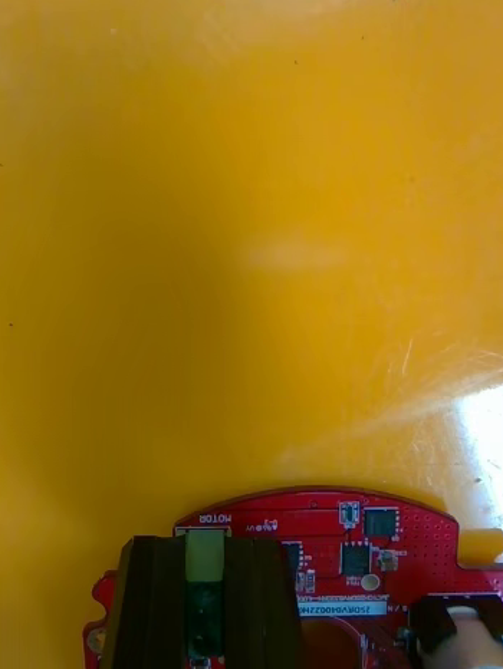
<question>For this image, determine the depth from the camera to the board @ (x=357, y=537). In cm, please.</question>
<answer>Its depth is about 11.2cm.</answer>
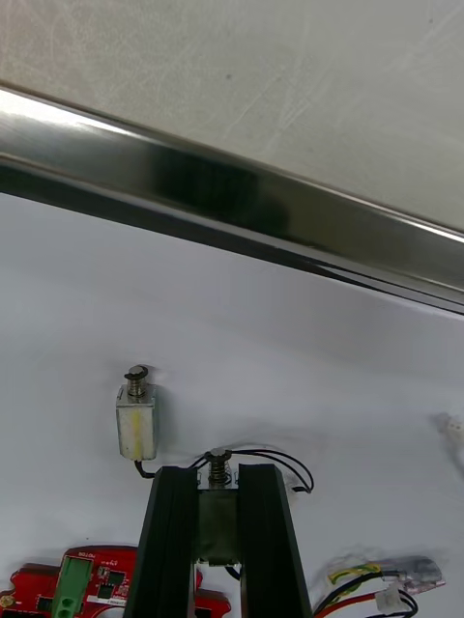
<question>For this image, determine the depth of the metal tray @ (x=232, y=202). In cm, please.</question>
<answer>Its depth is about 7.0cm.</answer>
